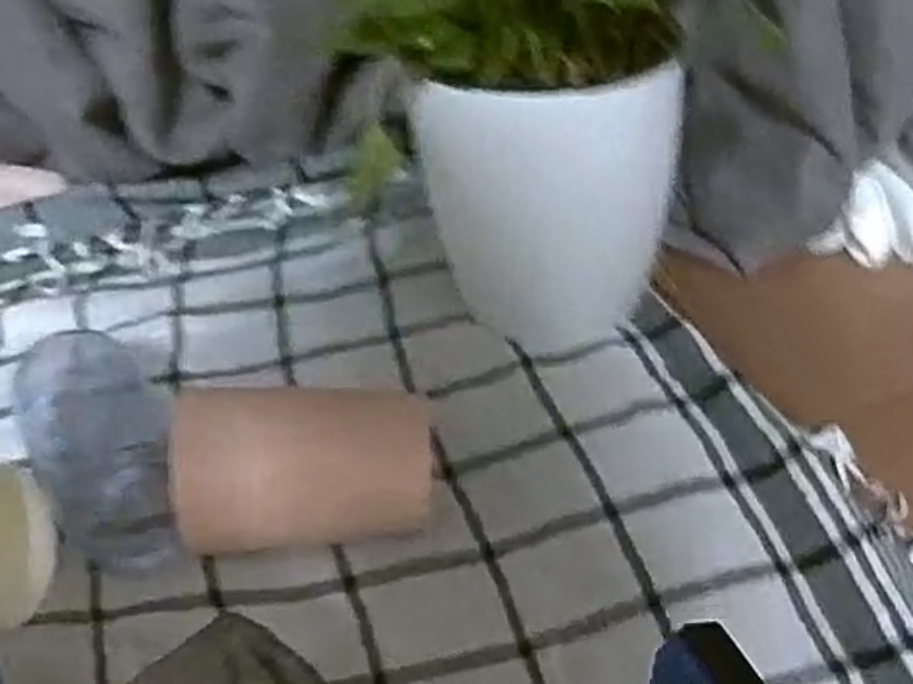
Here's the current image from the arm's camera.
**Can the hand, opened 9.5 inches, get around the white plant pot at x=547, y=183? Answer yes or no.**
Yes.

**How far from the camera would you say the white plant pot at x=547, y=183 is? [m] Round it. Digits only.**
0.43

